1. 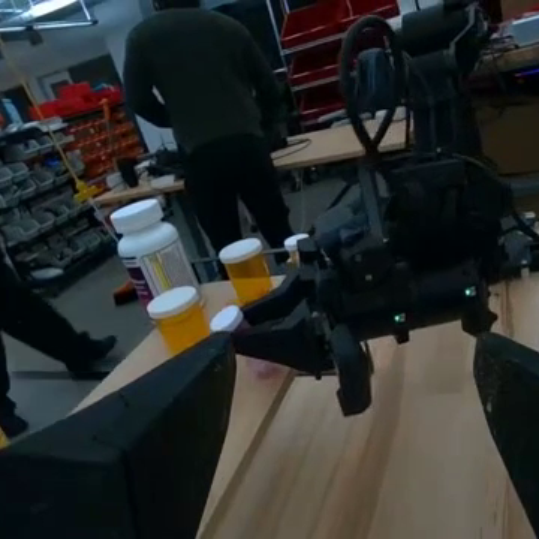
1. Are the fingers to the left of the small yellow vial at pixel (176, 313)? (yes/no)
No
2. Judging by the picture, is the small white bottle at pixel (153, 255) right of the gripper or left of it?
left
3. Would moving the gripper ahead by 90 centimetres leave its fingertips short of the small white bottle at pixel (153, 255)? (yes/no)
No
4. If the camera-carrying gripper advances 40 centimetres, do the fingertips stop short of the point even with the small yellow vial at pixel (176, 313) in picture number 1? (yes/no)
No
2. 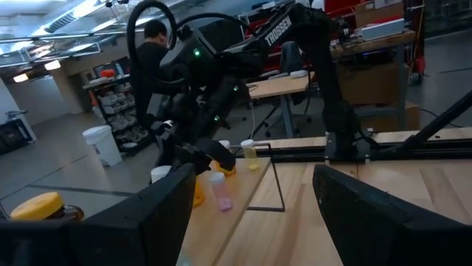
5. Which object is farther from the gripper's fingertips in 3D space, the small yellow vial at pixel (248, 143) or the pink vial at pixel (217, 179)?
small yellow vial
